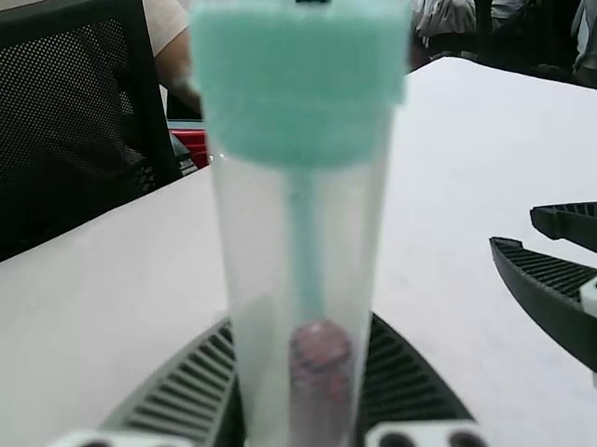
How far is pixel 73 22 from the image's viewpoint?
0.469 meters

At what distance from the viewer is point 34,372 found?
0.280 metres

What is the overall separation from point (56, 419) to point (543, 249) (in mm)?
347

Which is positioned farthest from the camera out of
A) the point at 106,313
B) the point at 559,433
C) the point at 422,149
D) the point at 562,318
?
the point at 422,149

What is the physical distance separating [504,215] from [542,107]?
20.9cm

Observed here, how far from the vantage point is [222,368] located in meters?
0.096

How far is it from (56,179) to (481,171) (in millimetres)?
517

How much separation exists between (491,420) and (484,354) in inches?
1.60

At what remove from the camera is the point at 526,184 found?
375 mm

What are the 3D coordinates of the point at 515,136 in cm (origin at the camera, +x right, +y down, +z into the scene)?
(22.3, -9.1, 43.8)

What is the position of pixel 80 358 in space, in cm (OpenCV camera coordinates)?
(-14.7, 9.0, 28.4)

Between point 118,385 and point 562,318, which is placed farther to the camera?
point 118,385

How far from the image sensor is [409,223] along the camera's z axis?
351 millimetres

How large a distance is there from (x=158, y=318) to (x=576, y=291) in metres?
0.260

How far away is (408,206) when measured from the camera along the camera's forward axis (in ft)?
1.213

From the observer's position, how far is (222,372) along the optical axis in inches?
3.77

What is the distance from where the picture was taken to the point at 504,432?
0.220 meters

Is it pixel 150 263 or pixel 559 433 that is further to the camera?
pixel 150 263

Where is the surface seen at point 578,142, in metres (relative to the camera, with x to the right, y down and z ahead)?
(0.275, -0.080, 0.416)

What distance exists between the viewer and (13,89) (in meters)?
0.472

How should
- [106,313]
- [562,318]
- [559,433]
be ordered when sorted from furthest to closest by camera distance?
[106,313], [559,433], [562,318]

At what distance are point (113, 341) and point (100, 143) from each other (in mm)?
358

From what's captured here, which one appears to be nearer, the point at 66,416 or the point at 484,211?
the point at 66,416
